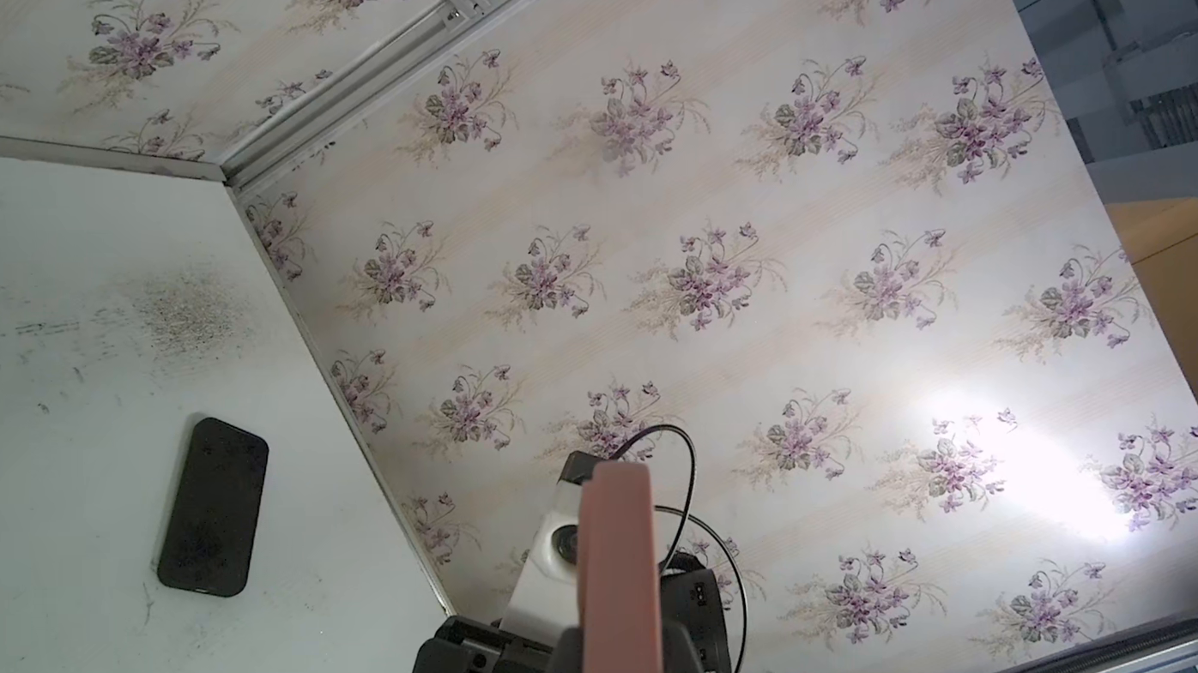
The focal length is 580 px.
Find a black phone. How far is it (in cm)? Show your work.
Position in the image: (208, 531)
Edge pixels: (197, 591), (239, 428)
Apparent size = sqrt((239 - 197)**2 + (591 - 428)**2) = 168 px
Physical size ~ 14.8 cm
Depth = focal length * physical size / apparent size = 580 * 14.8 / 168 = 51.1 cm
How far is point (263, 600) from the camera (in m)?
0.547
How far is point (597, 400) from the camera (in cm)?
80.2
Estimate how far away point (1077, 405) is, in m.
0.709
